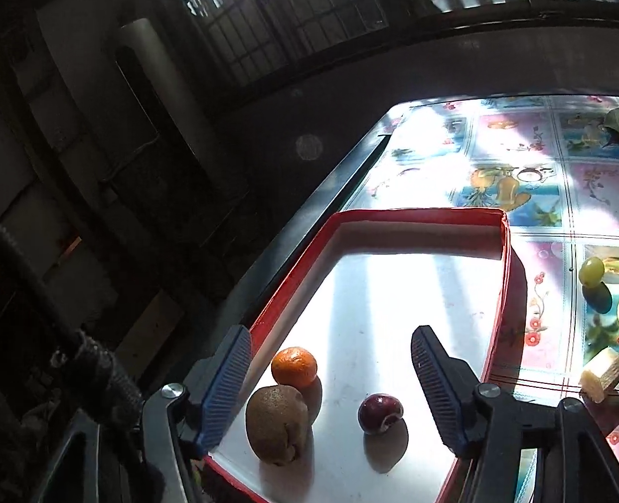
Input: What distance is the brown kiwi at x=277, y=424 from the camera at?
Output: 7.1 in
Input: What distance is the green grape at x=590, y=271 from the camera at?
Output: 6.3 in
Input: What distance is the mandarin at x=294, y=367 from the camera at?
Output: 8.8 in
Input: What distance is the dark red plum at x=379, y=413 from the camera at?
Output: 6.7 in
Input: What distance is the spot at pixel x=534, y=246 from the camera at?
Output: 8.9 in
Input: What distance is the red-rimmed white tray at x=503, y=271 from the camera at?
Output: 7.7 in
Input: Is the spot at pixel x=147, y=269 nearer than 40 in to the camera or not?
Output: No
